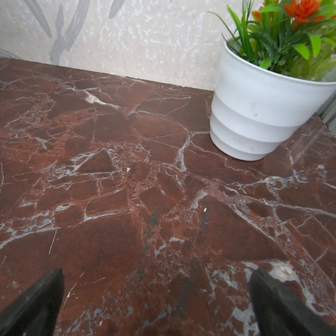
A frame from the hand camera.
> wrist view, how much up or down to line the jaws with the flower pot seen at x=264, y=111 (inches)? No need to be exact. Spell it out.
Up two inches
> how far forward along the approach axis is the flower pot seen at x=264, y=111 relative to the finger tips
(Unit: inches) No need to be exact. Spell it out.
Six inches
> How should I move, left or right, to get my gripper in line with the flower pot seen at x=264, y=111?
Right
